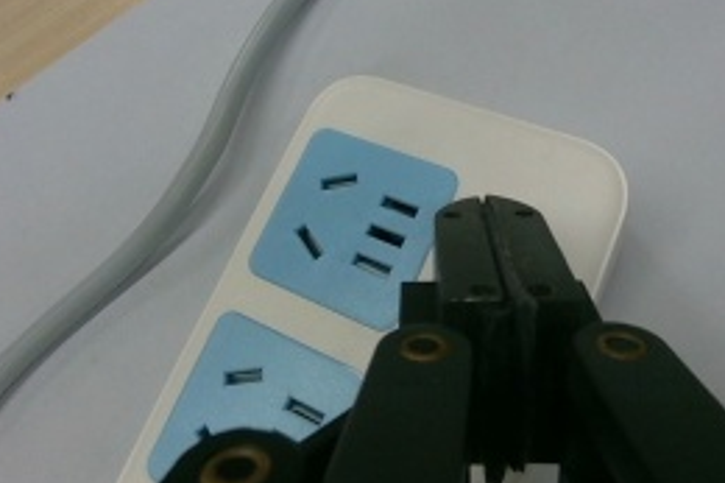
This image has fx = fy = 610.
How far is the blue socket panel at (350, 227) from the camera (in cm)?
12.2
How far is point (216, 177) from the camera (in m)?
0.167
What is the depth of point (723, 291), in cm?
13.0
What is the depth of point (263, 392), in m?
0.114
